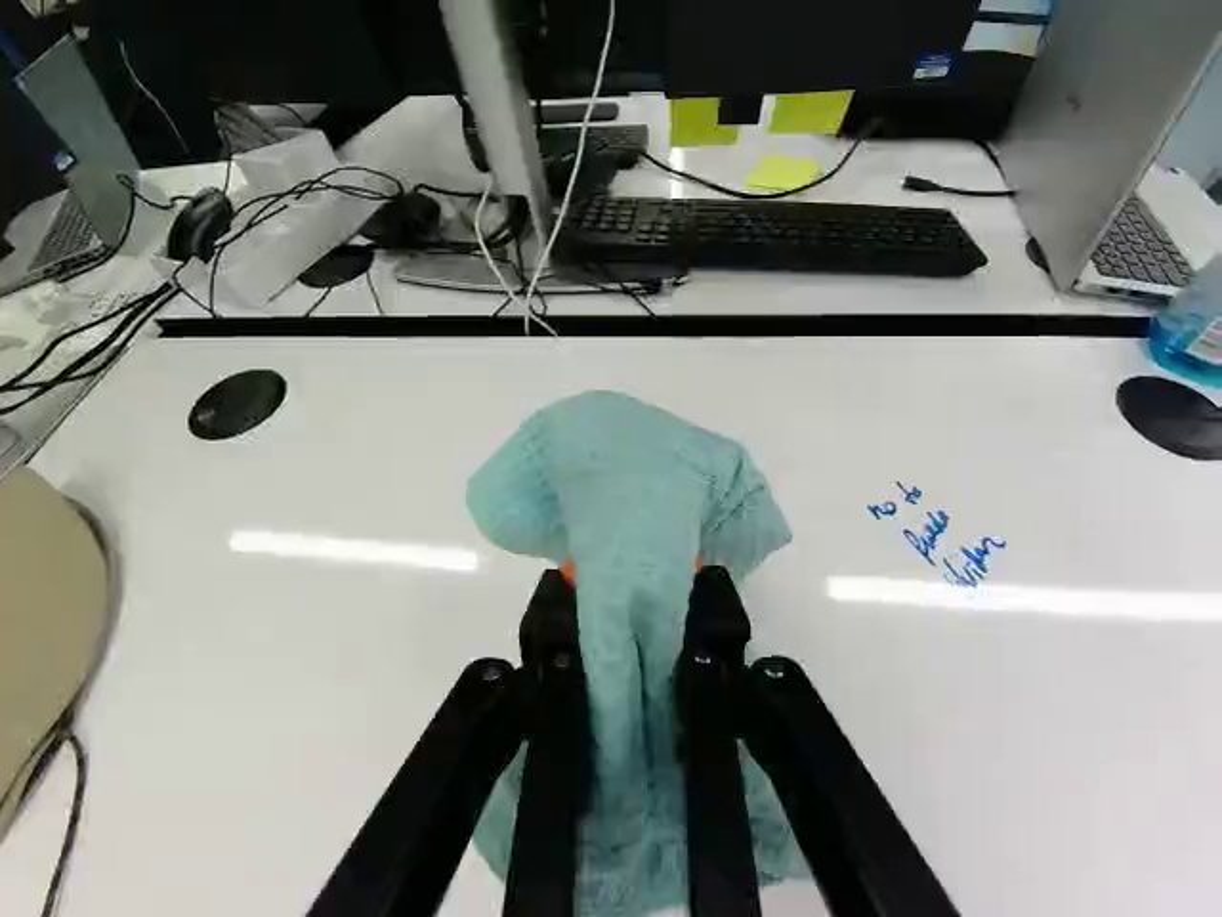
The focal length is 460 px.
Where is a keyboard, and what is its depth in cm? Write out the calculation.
Position in the image: (776, 235)
Endpoints: (572, 228), (975, 244)
Size in pixels = √((975 - 572)² + (244 - 228)²) = 403 px
Physical size ≈ 40.7 cm
Distance = focal length × physical size / size in pixels = 460 × 40.7 / 403 = 46.5 cm
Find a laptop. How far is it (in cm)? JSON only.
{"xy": [1127, 174], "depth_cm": 34.8}
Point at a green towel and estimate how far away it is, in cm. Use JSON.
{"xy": [631, 470], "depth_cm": 15.3}
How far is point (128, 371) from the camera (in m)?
0.457
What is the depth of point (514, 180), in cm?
41.0
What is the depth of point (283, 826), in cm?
23.7
